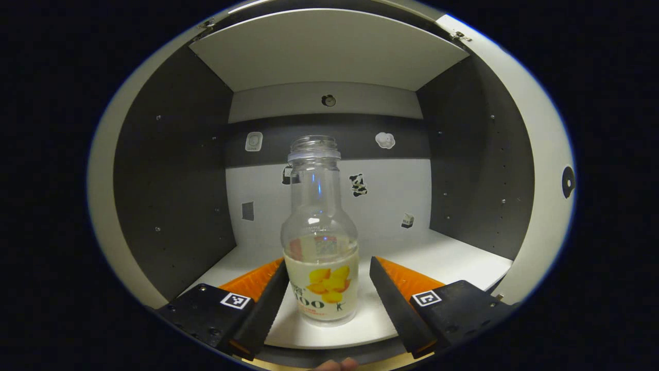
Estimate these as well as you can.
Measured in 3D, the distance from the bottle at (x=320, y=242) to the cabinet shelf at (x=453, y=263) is 25 cm.
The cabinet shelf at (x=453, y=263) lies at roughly 19 cm from the camera.
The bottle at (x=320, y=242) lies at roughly 10 cm from the camera.
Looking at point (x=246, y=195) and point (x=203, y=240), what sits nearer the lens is point (x=203, y=240).
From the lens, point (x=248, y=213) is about 32 cm away.
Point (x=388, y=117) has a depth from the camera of 34 cm.
